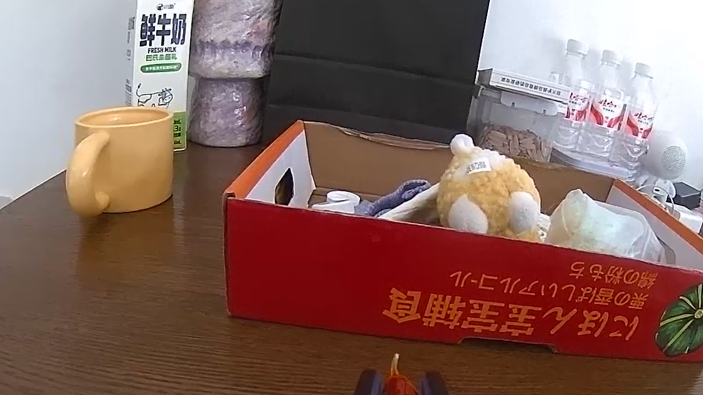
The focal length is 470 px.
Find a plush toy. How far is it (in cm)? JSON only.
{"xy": [486, 194], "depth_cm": 22.4}
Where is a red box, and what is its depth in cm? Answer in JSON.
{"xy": [298, 265], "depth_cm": 23.1}
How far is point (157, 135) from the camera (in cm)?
34.0
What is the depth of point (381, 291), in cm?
23.9
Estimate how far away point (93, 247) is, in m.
0.286
